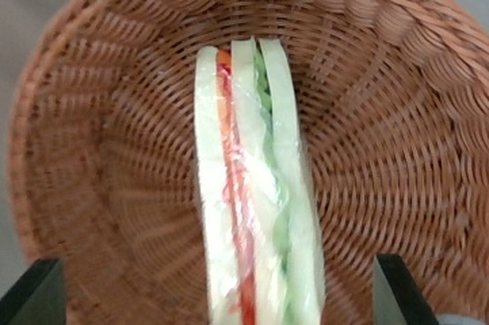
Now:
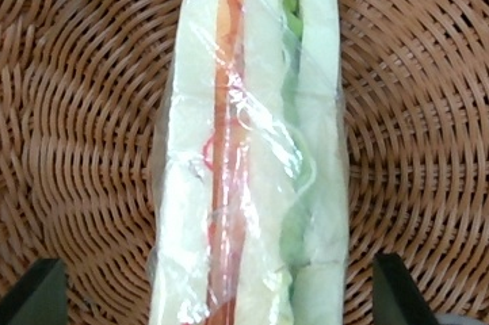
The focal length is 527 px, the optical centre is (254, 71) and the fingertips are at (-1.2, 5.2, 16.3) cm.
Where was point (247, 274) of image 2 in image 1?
[257, 259]
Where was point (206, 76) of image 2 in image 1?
[217, 146]
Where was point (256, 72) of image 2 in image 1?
[246, 136]
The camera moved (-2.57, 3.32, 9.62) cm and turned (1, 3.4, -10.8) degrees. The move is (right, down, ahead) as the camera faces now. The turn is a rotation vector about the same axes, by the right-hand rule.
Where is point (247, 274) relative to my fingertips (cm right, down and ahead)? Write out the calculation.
In image 1: (257, 259)
Lens distortion: small
With the camera's turn undone = (257, 259) rotated by (-1, -3.4, 10.8) degrees = (189, 264)
Shift in x = 189 − 247 = -58 px
Pixels from centre = 189 − 254 = -65 px
Depth = (focal length × move right − pixels from centre × move ahead) ÷ shift = (527 × (-2.57) − (-65) × 9.62) ÷ (-58) = (-1354.39 − (-625.3)) ÷ (-58) = -729.09 ÷ (-58) = 12.6 cm
Right of the camera = (x − centre x) × depth ÷ focal length = (247 − 254) × 12.6 ÷ 527 = -0.2 cm
Down from the camera = (y − centre y) × depth ÷ focal length = (274 − 71) × 12.6 ÷ 527 = 4.9 cm
From the fingertips = (right, down, depth) − fingertips = (-0.2, 4.9, 12.6) − (-1.2, 5.2, 16.3) = (1.0, -0.3, -3.7) cm
Would the fingertips close on that exact spot? maybe
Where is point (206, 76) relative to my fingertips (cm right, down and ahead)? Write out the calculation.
In image 1: (217, 146)
Lens distortion: small
With the camera's turn undone = (217, 146) rotated by (-1, -3.4, 10.8) degrees = (171, 145)
Shift in y = 145 − 76 = 69 px
Pixels from centre = 145 − 71 = 74 px
Depth = (focal length × move down − pixels from centre × move ahead) ÷ shift = (527 × 3.32 − 74 × 9.62) ÷ 69 = (1749.64 − 711.88) ÷ 69 = 1037.76 ÷ 69 = 15.0 cm
Right of the camera = (x − centre x) × depth ÷ focal length = (206 − 254) × 15.0 ÷ 527 = -1.4 cm
Down from the camera = (y − centre y) × depth ÷ focal length = (76 − 71) × 15.0 ÷ 527 = 0.1 cm
From the fingertips = (right, down, depth) − fingertips = (-1.4, 0.1, 15.0) − (-1.2, 5.2, 16.3) = (-0.2, -5.1, -1.3) cm
Would the fingertips close on that exact spot? no
